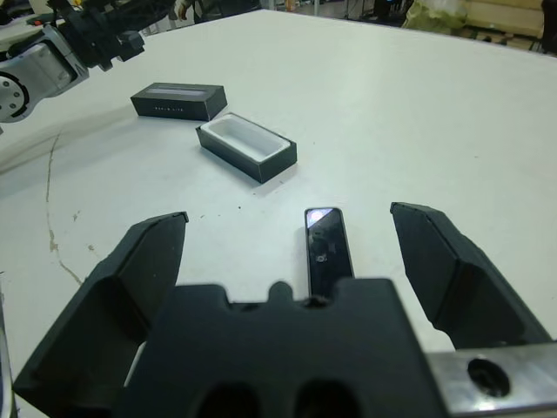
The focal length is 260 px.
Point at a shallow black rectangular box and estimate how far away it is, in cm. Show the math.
Pixel: (197, 102)
Edges: (130, 99), (226, 103)
Span in pixels = sqrt((226 - 130)**2 + (103 - 99)**2) = 96 px
Actual span ~ 12.4 cm
Depth = focal length * actual span / span in pixels = 260 * 12.4 / 96 = 33.6 cm
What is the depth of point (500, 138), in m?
0.265
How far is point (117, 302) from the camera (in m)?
0.074
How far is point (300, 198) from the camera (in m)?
0.221
